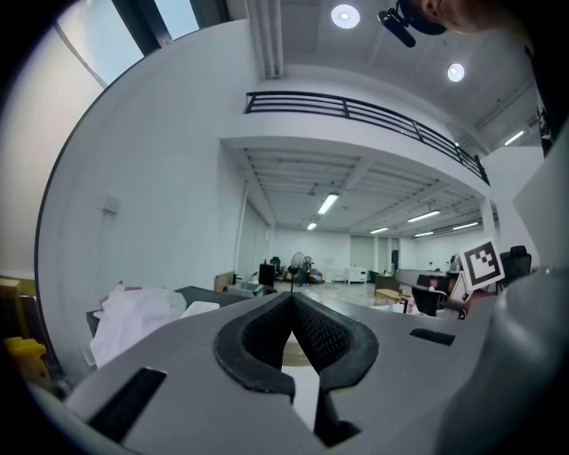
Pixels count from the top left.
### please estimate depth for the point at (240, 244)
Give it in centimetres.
298.4 centimetres

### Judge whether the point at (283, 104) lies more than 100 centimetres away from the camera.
yes

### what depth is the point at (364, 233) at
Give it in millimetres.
5886 millimetres

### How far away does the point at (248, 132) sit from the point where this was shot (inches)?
55.7 inches

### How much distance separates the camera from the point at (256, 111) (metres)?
1.730 metres

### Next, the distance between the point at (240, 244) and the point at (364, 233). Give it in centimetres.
553.8 centimetres

